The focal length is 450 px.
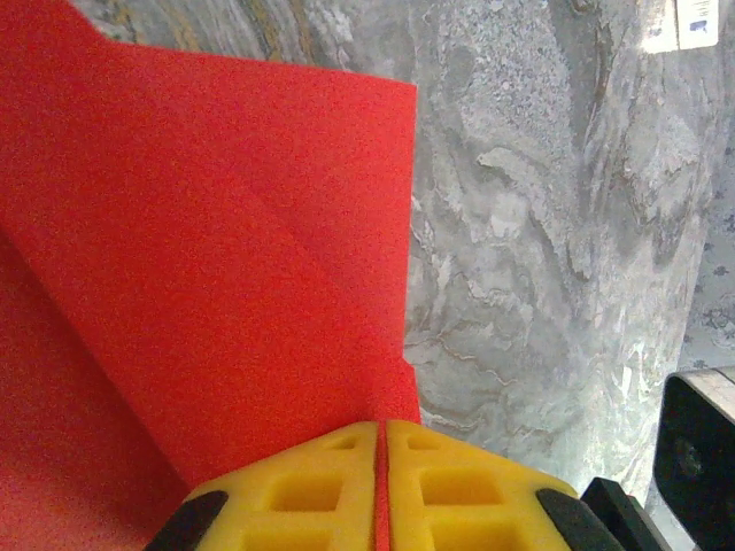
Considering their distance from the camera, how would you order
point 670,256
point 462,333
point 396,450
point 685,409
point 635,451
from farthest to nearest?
point 635,451, point 670,256, point 462,333, point 685,409, point 396,450

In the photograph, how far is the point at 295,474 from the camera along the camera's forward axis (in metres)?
0.070

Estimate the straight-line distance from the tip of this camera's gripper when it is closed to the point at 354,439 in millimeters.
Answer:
15

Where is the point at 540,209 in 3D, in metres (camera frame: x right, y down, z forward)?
(0.060, -0.024, 0.160)

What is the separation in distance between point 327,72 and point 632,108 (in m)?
0.201

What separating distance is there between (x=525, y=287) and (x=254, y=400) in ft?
0.397

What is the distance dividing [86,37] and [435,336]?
10.1 centimetres

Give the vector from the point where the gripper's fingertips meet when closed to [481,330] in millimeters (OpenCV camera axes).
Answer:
(33, -18, 51)

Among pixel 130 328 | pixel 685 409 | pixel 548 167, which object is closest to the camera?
pixel 130 328

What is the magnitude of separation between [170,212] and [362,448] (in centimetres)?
4.9

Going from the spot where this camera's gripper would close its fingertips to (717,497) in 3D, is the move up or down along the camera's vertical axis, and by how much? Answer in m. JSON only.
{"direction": "down", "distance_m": 0.017}

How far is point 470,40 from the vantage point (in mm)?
113

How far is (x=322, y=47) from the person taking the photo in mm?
81

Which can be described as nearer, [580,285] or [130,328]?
[130,328]

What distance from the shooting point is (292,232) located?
0.070 metres

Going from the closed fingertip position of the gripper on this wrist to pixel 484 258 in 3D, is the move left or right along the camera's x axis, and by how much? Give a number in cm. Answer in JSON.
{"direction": "right", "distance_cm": 3.2}

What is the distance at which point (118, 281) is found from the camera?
0.173 ft

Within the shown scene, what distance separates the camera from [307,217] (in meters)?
0.071

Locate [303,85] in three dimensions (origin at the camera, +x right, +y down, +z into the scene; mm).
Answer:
(-11, -29, 68)

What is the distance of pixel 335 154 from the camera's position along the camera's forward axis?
0.239 feet

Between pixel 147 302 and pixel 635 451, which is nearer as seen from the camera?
pixel 147 302

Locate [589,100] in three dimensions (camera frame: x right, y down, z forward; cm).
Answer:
(8.5, -6.9, 17.6)

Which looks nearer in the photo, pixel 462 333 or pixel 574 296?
pixel 462 333

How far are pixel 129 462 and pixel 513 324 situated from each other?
0.132 m

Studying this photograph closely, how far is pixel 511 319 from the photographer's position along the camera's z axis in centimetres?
15.9

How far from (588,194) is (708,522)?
12.7 cm

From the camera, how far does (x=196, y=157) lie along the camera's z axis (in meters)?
0.056
